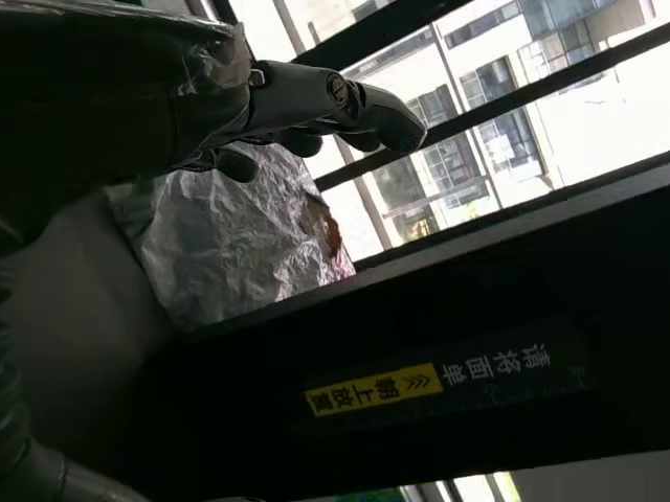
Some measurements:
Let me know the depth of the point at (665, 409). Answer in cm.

Roughly 25.7 cm from the viewpoint.

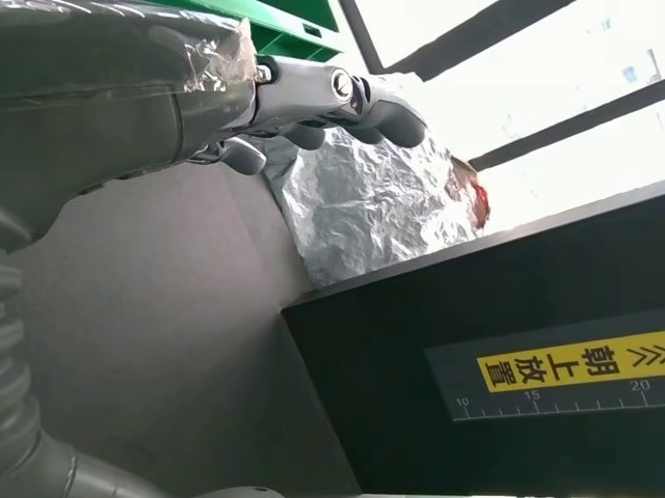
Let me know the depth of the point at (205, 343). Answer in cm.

Roughly 25.4 cm from the viewpoint.

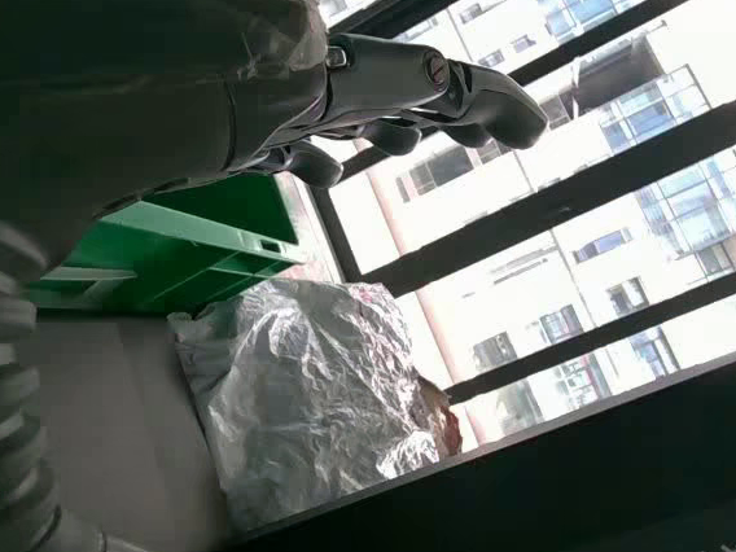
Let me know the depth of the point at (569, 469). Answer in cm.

Roughly 23.7 cm from the viewpoint.

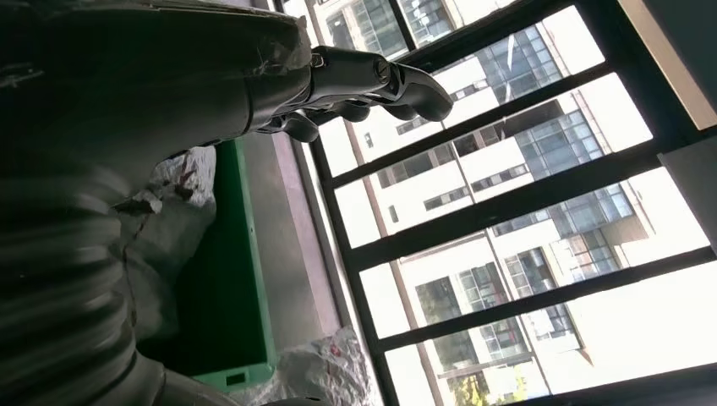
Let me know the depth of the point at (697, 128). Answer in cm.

Roughly 172.7 cm from the viewpoint.

